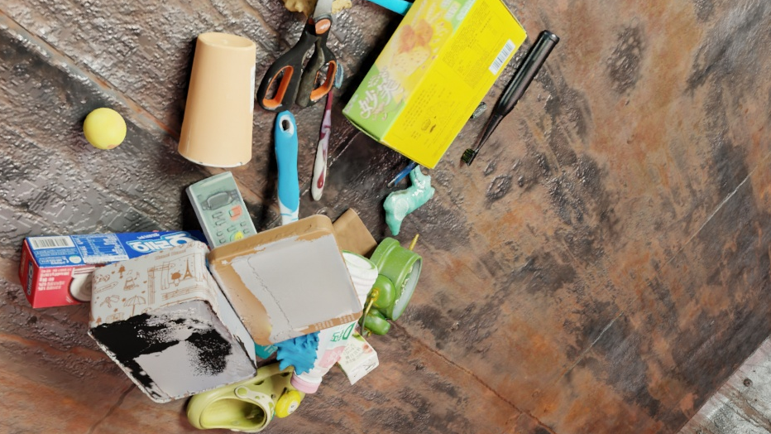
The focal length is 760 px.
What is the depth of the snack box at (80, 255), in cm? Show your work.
Edge pixels: (21, 249), (205, 241)
Actual span across the view ≈ 20.5 cm
Apparent span = √((205 − 21)² + (249 − 241)²) = 184 px
Distance = focal length × actual span / apparent span = 760 × 20.5 / 184 = 84.7 cm
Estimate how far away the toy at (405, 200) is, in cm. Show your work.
Edge pixels: (429, 175), (385, 222)
Actual span across the view ≈ 9.0 cm
Apparent span = √((429 − 385)² + (222 − 175)²) = 64 px
Distance = focal length × actual span / apparent span = 760 × 9.0 / 64 = 106.9 cm
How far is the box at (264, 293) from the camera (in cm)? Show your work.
Edge pixels: (97, 345), (349, 275)
Actual span across the view ≈ 28.1 cm
Apparent span = √((349 − 97)² + (345 − 275)²) = 262 px
Distance = focal length × actual span / apparent span = 760 × 28.1 / 262 = 81.5 cm
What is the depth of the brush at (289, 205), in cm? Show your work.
Edge pixels: (294, 116), (297, 374)
Actual span across the view ≈ 31.2 cm
Apparent span = √((297 − 294)² + (374 − 116)²) = 258 px
Distance = focal length × actual span / apparent span = 760 × 31.2 / 258 = 91.9 cm
